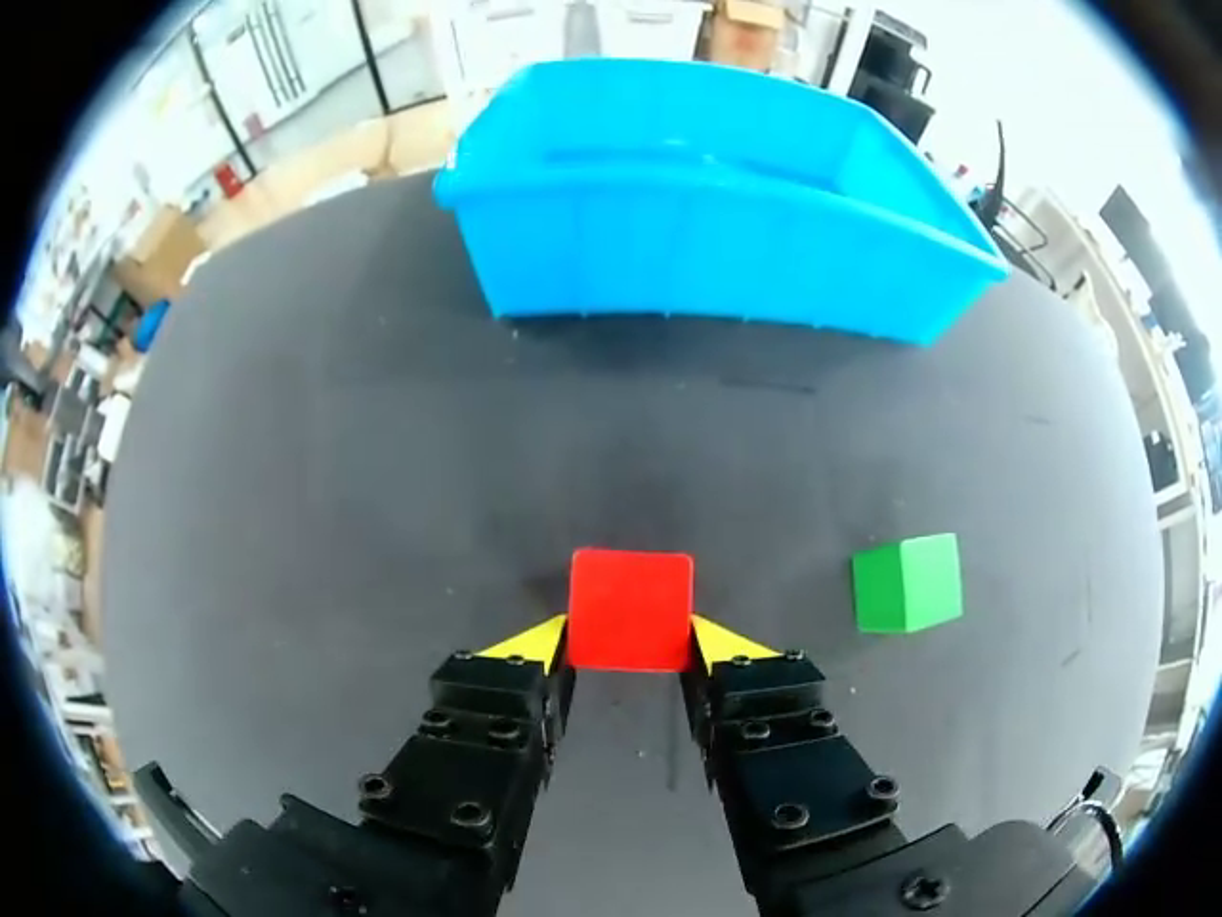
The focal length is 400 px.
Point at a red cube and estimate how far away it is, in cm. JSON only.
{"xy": [631, 608], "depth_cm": 9.8}
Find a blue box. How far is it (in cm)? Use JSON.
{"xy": [707, 230], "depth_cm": 11.4}
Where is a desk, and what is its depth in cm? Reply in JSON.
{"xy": [289, 575], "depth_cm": 11.6}
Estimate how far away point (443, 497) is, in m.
0.132
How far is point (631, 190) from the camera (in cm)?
9.9
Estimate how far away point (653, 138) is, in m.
0.195
